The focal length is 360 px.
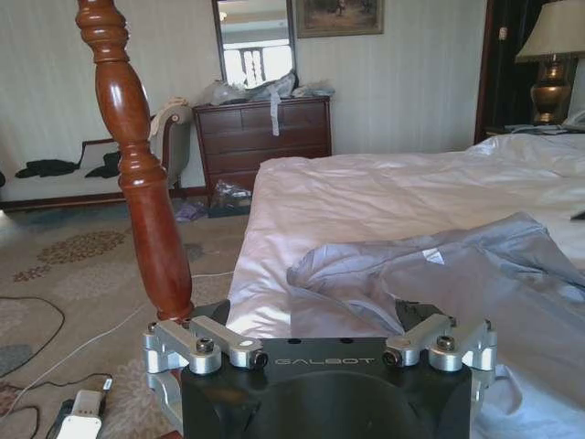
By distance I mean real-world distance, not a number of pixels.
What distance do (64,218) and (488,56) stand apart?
4.26 metres

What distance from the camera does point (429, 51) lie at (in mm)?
3455

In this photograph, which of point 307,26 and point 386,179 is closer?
point 386,179

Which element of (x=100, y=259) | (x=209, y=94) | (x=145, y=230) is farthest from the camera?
(x=209, y=94)

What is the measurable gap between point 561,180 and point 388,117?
2.71 metres

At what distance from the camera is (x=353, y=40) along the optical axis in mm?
3381

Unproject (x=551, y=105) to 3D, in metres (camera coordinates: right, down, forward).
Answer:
(1.705, -0.787, 2.362)

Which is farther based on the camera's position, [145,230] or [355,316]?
[145,230]

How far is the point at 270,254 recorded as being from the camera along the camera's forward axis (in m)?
0.79

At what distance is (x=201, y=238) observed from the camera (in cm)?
261.2

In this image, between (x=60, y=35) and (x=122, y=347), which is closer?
(x=122, y=347)

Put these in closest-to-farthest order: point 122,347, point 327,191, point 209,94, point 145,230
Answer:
point 145,230
point 327,191
point 122,347
point 209,94

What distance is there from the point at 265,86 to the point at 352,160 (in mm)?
1709

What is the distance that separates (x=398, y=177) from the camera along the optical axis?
4.348 ft

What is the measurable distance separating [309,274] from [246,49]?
317.7cm

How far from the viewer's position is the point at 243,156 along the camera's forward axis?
319.3cm

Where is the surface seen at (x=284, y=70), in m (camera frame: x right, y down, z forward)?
(-0.088, -1.453, 3.396)

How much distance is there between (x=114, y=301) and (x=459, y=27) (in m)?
3.71

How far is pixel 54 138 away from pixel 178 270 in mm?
3621

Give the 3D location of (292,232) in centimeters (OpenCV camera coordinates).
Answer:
(-0.3, 2.0, 86.6)

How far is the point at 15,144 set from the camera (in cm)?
350.5

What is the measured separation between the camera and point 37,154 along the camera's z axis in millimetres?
3545

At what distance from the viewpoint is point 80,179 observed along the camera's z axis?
3.01 metres
